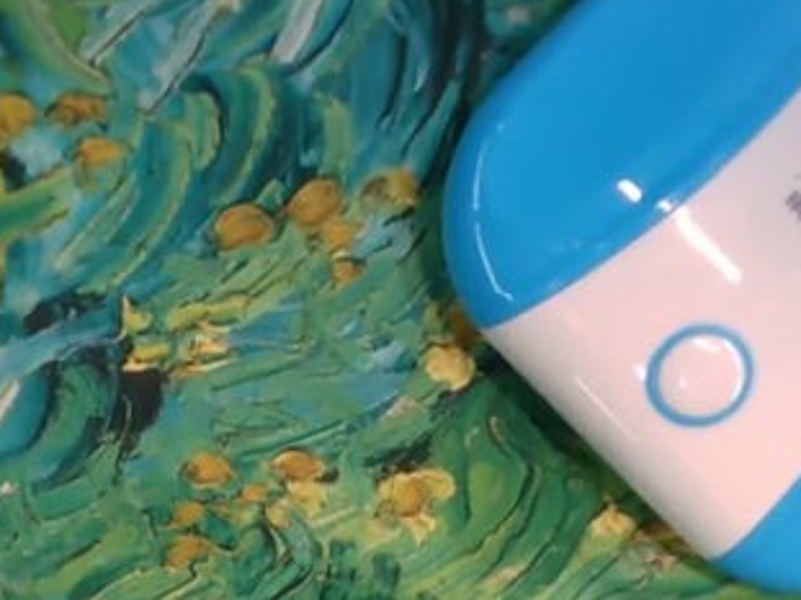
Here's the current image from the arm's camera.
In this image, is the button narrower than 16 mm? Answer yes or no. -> No
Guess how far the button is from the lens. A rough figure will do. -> 303 mm
